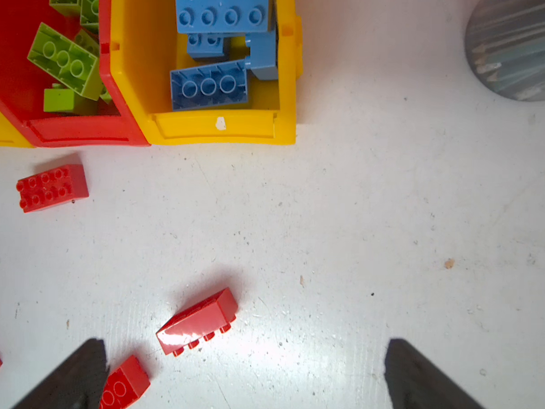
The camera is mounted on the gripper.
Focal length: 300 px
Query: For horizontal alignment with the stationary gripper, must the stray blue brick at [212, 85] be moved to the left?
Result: No
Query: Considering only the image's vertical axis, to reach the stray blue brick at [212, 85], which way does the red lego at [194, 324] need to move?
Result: Up
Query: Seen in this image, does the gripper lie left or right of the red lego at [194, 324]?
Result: Right
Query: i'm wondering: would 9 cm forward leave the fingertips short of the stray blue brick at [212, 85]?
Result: Yes
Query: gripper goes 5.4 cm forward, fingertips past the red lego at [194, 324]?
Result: No
